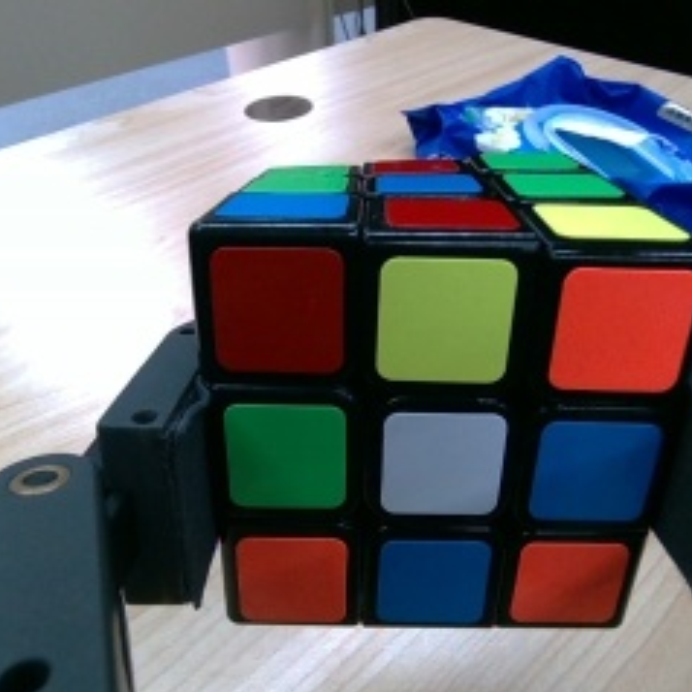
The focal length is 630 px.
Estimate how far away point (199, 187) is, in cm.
37.0
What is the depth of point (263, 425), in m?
0.08
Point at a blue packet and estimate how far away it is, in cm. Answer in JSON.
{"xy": [609, 123], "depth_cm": 32.0}
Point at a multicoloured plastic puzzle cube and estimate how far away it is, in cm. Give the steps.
Position in the image: (449, 303)
Endpoints: (213, 389), (678, 389)
Size in pixels = 678 - 213 = 465 px
True size ≈ 5.7 cm
Distance = focal length * true size / size in pixels = 630 * 5.7 / 465 = 7.7 cm
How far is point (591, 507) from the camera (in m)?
0.08
